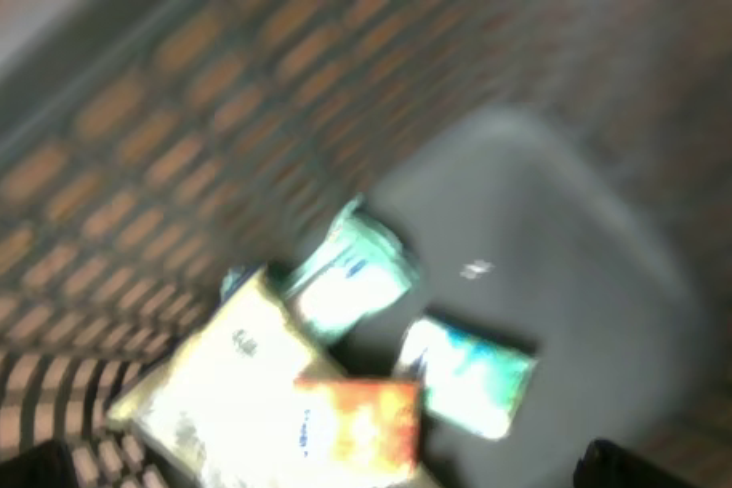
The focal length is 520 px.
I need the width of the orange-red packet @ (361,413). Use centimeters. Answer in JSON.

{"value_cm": 5.0}

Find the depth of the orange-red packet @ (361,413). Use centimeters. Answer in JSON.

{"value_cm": 29.0}

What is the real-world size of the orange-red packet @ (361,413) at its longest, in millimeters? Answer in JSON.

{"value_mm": 71}

